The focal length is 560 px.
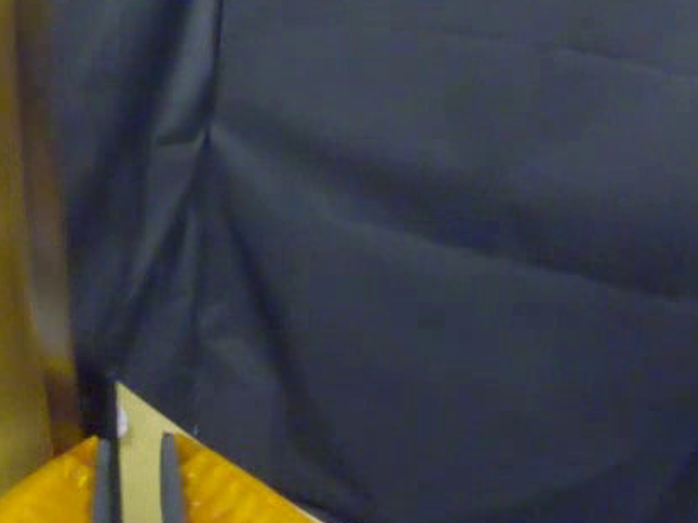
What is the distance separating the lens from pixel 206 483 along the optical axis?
0.370 feet

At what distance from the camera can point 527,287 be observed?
674 millimetres

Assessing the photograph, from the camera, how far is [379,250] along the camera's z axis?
725 millimetres

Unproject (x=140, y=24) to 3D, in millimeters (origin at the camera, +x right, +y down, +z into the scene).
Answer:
(-265, -375, 643)

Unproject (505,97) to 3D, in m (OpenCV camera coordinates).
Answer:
(0.206, -0.211, 0.623)

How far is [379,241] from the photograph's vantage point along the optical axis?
0.72m

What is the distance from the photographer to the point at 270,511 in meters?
0.10

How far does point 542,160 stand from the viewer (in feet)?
2.06

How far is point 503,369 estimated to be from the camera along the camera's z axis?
708mm

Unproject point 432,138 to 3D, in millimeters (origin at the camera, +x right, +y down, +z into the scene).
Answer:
(112, -167, 668)

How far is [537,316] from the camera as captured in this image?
678 mm

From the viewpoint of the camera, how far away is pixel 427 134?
2.197 ft
